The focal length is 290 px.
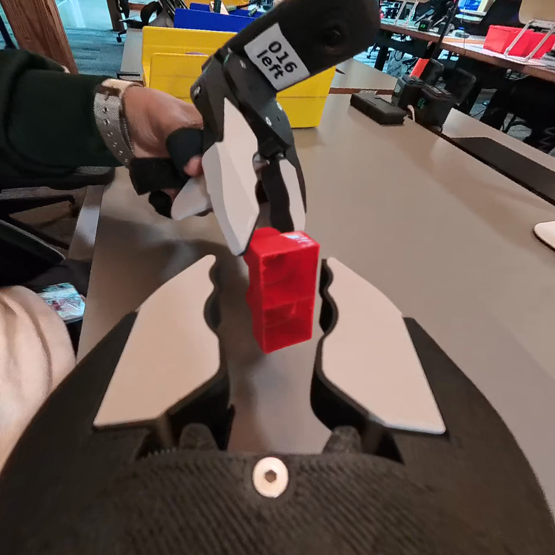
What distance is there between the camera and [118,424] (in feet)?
0.201

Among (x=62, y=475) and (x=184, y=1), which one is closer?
(x=62, y=475)

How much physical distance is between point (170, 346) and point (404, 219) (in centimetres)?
33.7

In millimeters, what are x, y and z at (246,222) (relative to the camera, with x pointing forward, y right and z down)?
(143, -15, -27)

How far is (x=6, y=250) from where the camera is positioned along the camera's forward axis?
0.911ft

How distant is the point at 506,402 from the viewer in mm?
203

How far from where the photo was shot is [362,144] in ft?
1.647

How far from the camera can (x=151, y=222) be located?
0.296 metres

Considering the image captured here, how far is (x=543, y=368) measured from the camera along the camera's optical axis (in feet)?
0.740

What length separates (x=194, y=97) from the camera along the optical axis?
15.9cm

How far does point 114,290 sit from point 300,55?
21.9cm

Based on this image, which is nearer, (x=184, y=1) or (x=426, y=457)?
(x=426, y=457)

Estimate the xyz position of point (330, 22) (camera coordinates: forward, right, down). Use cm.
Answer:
(17.1, 3.1, -15.0)

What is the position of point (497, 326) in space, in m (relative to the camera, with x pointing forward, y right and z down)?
(0.250, 0.185, 0.041)

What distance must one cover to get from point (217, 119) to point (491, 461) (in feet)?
0.548

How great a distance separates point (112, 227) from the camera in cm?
28.5

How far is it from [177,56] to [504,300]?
0.471 metres

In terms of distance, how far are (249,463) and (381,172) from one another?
0.453 meters

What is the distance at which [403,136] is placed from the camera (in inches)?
21.57

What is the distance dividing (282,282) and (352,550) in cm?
10.7
